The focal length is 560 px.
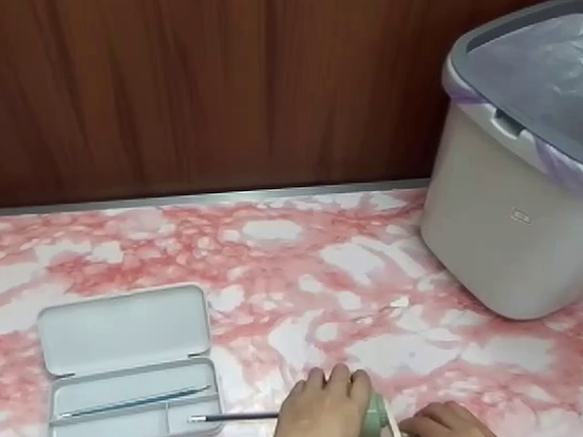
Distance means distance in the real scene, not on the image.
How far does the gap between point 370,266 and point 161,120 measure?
13.95 inches

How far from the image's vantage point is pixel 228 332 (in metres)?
0.711

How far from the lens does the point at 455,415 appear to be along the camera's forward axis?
54.5 cm

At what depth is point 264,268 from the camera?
0.777 metres

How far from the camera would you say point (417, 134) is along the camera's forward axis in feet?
2.848

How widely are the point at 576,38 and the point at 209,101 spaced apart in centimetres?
44.6

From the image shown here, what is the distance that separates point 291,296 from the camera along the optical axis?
75.4 cm

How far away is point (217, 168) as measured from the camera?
0.854 m

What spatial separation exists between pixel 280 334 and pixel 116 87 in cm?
38.8

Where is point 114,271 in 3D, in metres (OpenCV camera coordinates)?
(-0.248, 0.075, 0.756)

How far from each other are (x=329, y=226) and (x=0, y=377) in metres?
0.488

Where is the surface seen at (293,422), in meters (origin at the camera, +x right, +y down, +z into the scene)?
(0.000, 0.192, 0.536)

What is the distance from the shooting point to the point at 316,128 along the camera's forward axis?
82.2cm

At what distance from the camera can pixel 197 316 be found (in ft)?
2.183

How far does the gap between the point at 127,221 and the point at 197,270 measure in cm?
14.3

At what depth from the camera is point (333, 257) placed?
0.795 metres

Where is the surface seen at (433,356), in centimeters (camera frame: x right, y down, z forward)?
(16.7, 16.6, 71.2)
